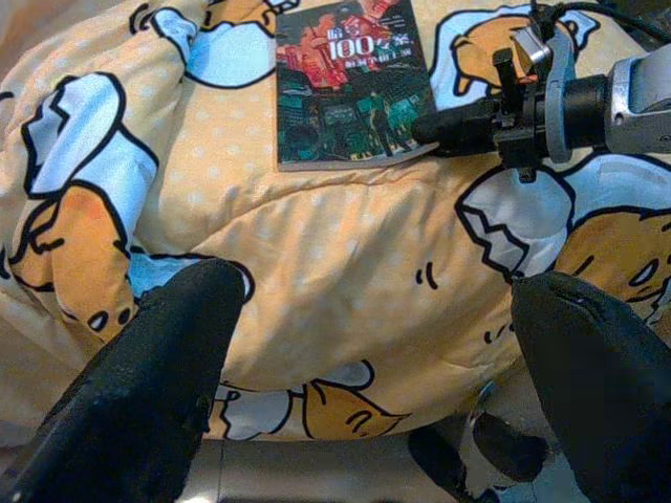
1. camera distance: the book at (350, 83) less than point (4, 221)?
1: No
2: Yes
1
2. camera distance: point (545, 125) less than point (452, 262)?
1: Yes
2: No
1
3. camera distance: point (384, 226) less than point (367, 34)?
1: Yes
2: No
1
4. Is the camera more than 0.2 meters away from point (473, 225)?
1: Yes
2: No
1
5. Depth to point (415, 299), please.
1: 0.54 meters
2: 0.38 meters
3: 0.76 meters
2
